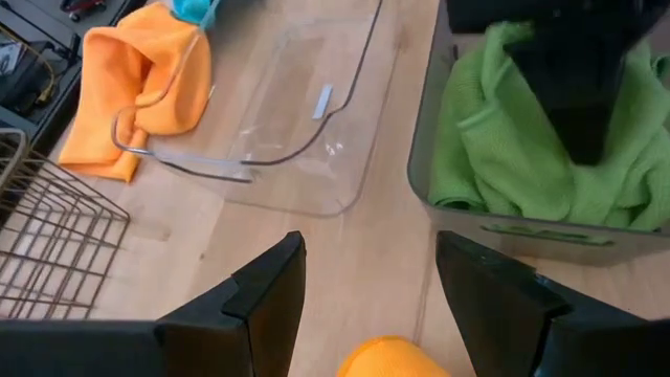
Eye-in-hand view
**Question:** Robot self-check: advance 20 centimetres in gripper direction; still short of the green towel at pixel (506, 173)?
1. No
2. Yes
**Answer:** 1. No

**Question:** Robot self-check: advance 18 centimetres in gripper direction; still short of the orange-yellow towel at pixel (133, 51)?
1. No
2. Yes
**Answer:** 2. Yes

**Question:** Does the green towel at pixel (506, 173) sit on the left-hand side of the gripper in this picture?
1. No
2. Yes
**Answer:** 1. No

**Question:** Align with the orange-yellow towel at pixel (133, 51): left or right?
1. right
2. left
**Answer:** 2. left

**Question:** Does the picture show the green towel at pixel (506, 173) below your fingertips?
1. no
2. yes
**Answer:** 1. no

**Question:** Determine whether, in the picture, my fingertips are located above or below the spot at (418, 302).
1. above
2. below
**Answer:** 1. above

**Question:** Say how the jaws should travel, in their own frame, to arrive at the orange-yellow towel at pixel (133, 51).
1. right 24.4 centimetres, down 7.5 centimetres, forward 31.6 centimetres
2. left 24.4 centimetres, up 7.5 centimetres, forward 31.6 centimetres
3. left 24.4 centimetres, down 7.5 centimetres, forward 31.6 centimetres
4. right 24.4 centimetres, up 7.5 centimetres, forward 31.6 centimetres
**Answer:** 2. left 24.4 centimetres, up 7.5 centimetres, forward 31.6 centimetres

